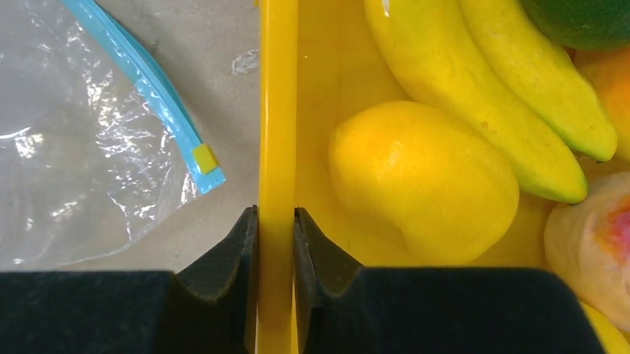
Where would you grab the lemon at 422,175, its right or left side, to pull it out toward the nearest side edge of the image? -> right
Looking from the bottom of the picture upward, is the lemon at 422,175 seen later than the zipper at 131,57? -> no
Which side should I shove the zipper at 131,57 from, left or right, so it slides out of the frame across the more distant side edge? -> left
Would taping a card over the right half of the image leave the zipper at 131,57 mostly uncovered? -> yes
